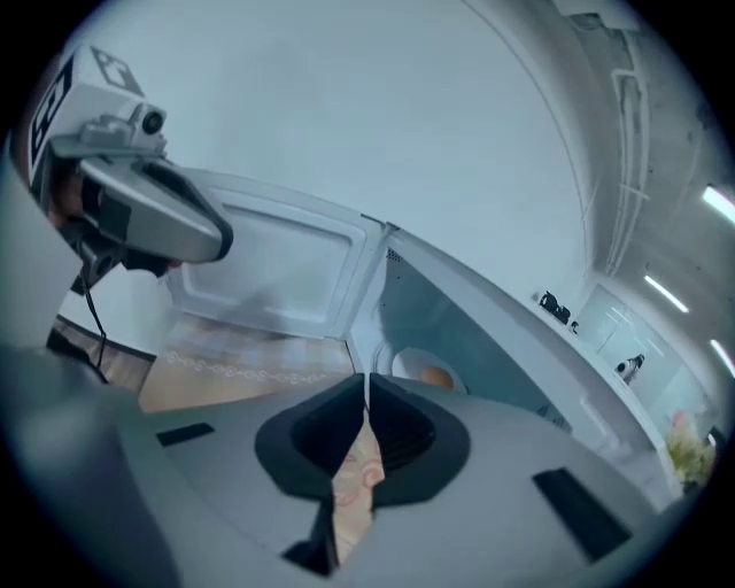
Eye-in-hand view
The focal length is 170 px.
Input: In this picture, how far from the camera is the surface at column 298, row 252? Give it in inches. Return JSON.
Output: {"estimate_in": 9.9}
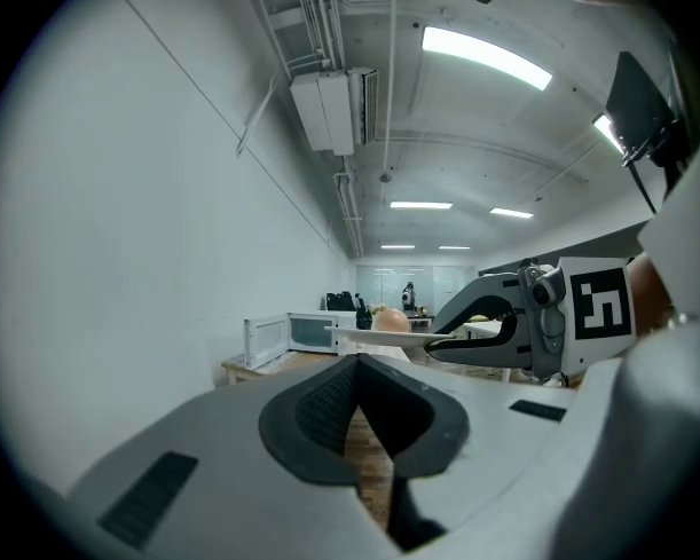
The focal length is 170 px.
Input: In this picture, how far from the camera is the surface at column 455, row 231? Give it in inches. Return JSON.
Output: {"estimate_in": 196.2}
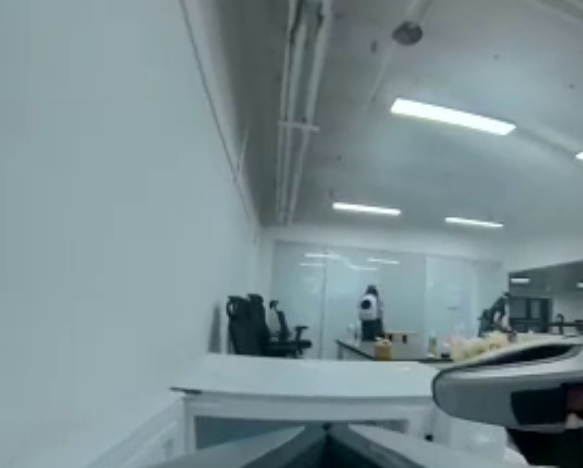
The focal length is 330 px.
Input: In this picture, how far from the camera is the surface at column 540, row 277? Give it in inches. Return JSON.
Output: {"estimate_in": 184.9}
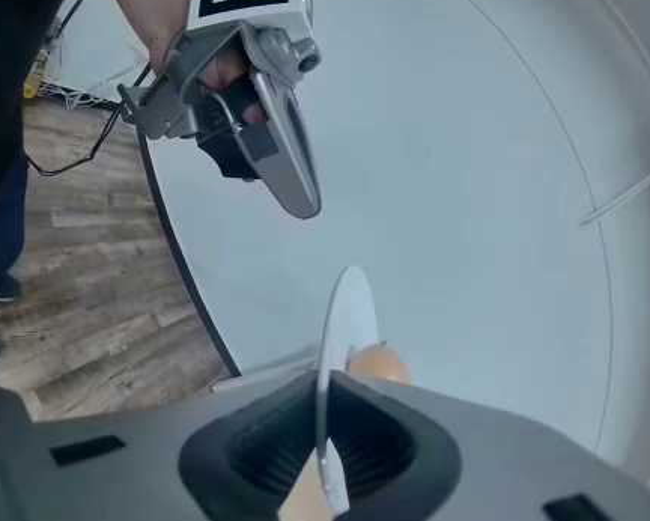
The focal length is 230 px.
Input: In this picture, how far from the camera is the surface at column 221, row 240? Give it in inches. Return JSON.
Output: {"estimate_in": 43.7}
